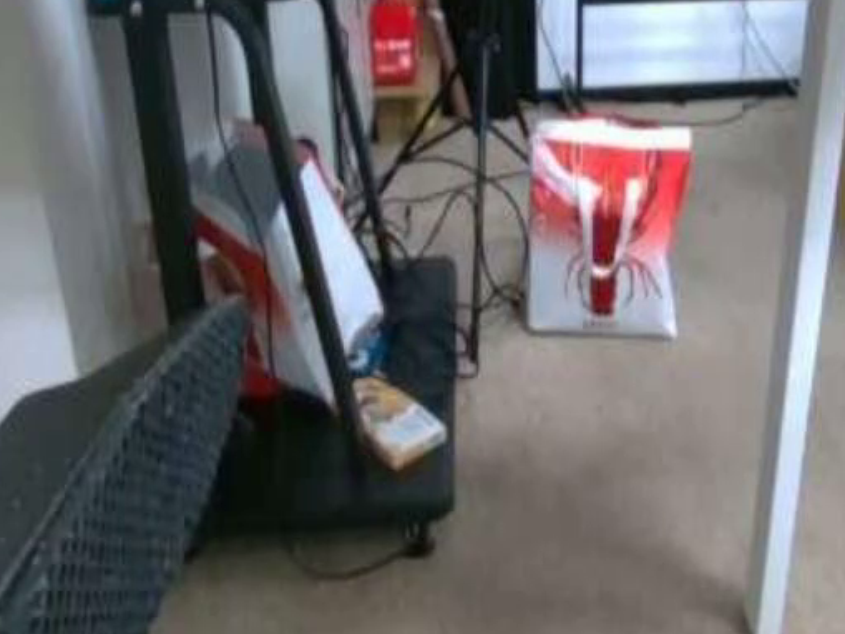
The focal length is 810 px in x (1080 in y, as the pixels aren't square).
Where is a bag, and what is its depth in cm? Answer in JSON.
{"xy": [605, 175], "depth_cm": 154.1}
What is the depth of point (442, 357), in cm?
140.4
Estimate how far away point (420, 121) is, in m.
2.53
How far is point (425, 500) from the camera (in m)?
1.10
